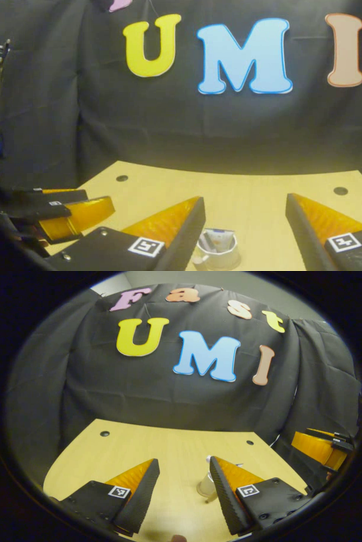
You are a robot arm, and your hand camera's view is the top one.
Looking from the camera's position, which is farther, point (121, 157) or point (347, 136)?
point (121, 157)

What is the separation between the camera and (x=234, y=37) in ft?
1.98

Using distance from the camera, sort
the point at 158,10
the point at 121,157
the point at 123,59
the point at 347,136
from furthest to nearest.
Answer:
the point at 121,157
the point at 123,59
the point at 158,10
the point at 347,136

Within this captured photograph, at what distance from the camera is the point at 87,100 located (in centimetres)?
104.4

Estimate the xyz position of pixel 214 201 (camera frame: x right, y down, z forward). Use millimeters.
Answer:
(96, 245, 581)

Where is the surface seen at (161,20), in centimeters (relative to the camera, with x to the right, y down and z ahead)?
(-13.3, -58.0, 72.9)

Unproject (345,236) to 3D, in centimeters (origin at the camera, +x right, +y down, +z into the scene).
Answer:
(7.1, 6.1, 5.4)

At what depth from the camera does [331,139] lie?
526 mm

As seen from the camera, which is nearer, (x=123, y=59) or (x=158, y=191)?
(x=158, y=191)

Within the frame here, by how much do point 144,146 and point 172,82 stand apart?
38.3 cm

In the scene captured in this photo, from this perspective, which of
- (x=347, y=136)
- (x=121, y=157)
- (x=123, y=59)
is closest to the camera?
(x=347, y=136)

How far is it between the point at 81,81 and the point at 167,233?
3.905 feet

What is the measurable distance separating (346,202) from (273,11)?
79.6 cm

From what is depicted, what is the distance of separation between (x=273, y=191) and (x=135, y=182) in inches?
20.56

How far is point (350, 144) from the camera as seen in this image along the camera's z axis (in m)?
0.49

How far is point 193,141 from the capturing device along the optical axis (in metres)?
0.82

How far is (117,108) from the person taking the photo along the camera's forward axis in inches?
37.63

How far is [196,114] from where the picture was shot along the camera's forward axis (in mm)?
777

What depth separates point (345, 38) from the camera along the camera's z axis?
0.38 meters

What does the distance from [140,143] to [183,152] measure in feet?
0.80

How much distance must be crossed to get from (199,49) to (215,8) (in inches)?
8.53

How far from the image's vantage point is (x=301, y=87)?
524 millimetres
